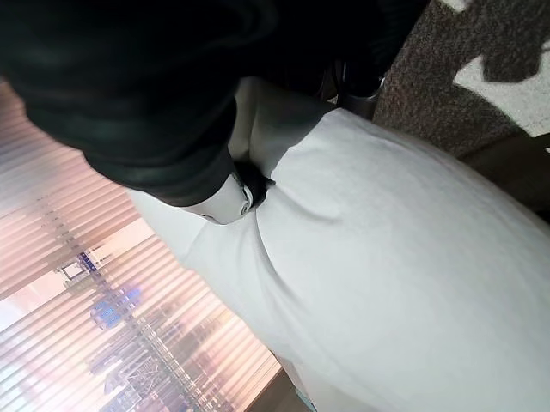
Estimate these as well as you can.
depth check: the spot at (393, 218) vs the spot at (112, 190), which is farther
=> The spot at (112, 190)
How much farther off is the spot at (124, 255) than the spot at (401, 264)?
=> 95.3 cm
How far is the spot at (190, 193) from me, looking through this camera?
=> 7.7 cm
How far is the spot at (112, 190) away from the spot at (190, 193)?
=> 107.8 cm
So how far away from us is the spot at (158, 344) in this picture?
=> 98.3 cm
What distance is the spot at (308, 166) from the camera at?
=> 9.1 cm
